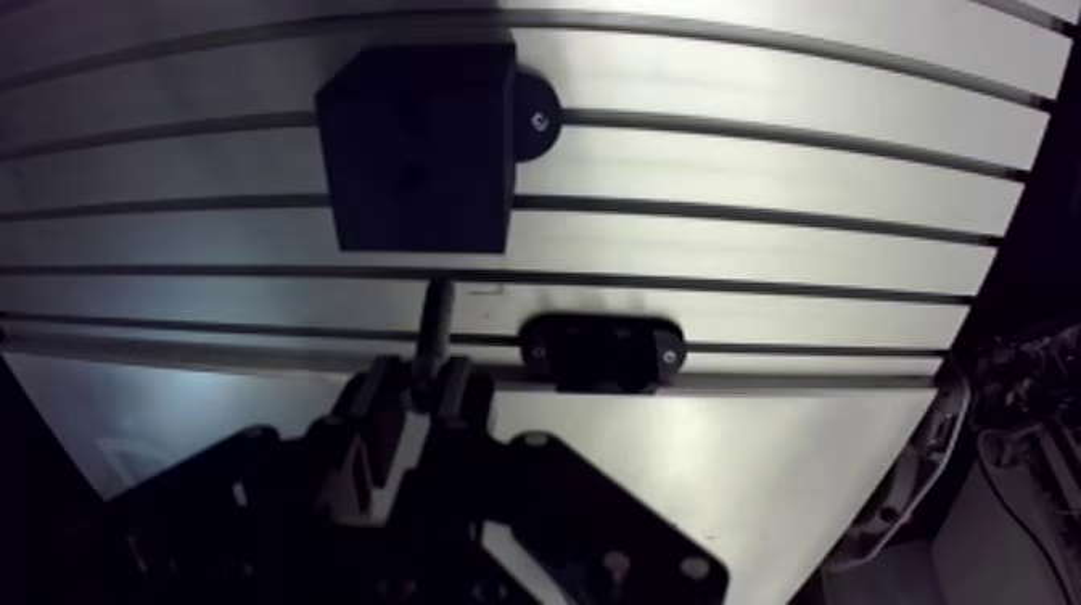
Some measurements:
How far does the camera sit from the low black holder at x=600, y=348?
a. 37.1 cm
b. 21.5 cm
a.
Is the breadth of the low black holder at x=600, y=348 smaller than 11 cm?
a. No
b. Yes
b.
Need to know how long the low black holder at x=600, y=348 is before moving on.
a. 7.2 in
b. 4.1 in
b.
